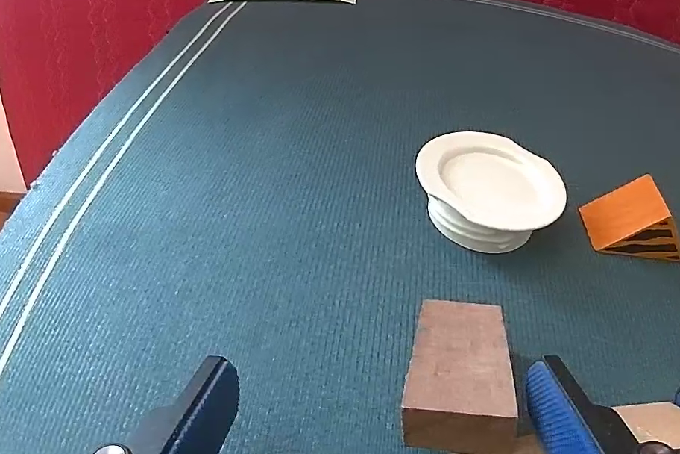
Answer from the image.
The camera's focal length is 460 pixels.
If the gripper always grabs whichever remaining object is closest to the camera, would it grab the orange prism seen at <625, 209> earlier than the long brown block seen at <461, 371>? no
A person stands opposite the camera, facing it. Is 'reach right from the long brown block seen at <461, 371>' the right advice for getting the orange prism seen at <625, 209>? no
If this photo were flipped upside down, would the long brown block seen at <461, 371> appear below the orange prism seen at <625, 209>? no
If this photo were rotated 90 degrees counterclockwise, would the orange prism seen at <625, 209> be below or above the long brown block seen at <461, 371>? above
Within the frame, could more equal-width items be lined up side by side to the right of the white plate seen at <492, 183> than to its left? no
